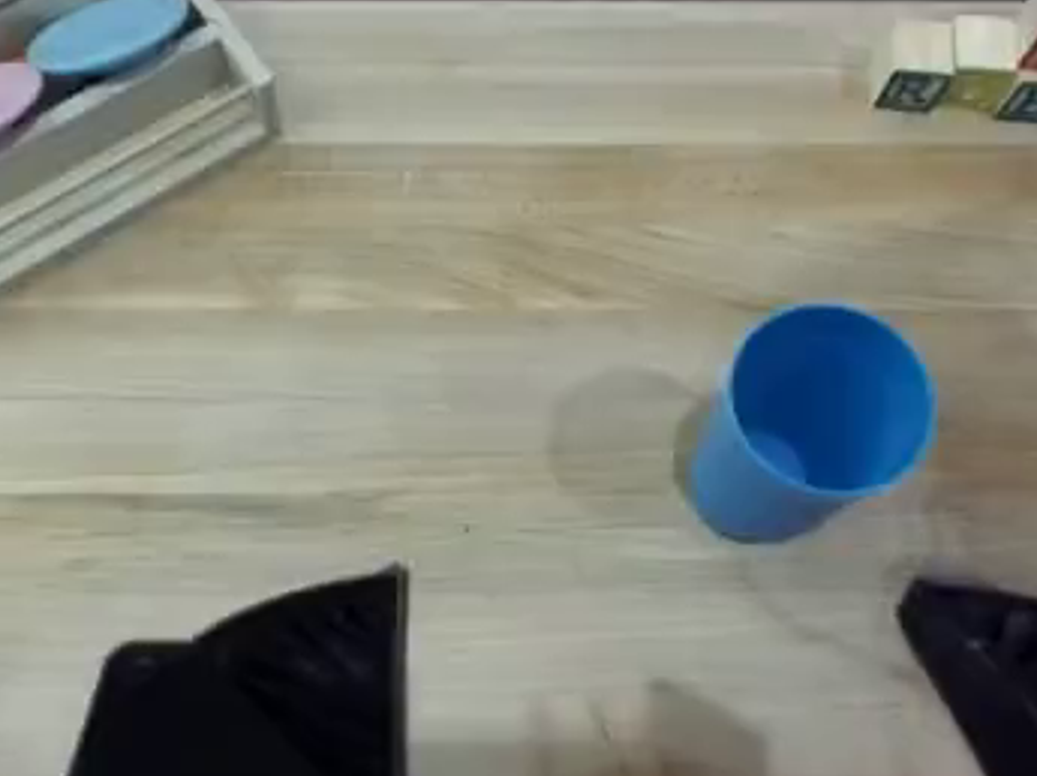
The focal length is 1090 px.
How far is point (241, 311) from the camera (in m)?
0.524
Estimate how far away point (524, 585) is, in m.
0.487
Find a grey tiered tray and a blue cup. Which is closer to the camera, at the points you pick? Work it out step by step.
Grey tiered tray: pixel (31, 115), depth ≈ 56.2 cm
Blue cup: pixel (816, 425), depth ≈ 47.5 cm
Compare the depths: 47.5 < 56.2
Closer to the camera: blue cup
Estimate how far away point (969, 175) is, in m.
0.541
